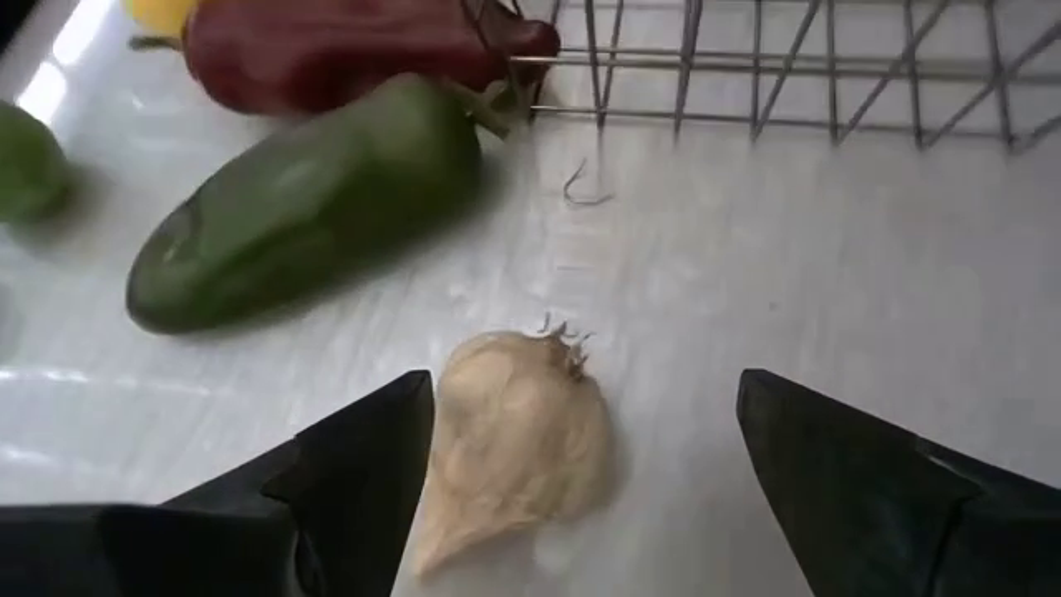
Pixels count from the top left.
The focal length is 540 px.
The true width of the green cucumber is 47 mm.
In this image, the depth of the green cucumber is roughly 151 mm.
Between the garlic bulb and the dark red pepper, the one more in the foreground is the garlic bulb.
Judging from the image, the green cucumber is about 118 mm long.
